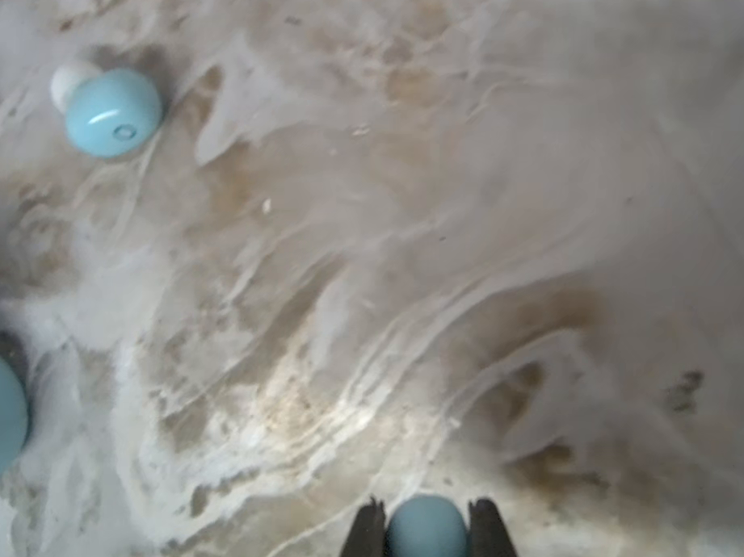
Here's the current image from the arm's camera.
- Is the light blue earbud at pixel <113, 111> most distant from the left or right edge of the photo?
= right
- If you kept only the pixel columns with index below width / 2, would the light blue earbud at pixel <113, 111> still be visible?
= yes
